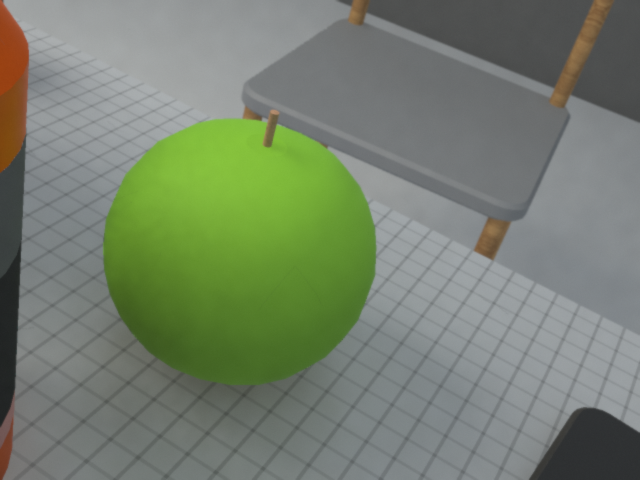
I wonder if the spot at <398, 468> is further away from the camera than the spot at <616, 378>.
No
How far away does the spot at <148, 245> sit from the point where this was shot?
The depth is 21.4 centimetres.
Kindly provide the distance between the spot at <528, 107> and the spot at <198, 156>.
My estimate is 122.7 centimetres.
